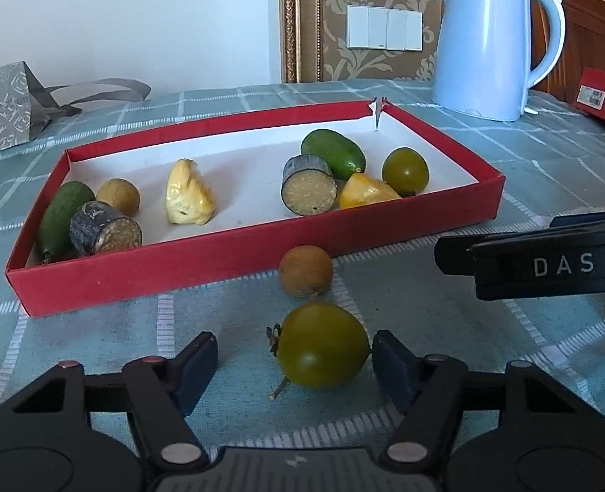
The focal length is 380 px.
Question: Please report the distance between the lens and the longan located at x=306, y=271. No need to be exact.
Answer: roughly 186 millimeters

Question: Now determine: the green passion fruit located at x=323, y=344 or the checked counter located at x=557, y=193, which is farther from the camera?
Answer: the checked counter

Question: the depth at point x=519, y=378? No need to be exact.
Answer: roughly 82 millimeters

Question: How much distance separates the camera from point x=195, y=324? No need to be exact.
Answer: roughly 182 millimeters

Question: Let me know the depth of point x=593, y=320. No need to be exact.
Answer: roughly 176 millimeters

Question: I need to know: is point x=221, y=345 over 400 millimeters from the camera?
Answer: no

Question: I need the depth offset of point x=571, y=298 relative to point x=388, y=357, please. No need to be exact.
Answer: roughly 77 millimeters

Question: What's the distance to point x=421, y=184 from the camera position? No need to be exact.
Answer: roughly 269 millimeters

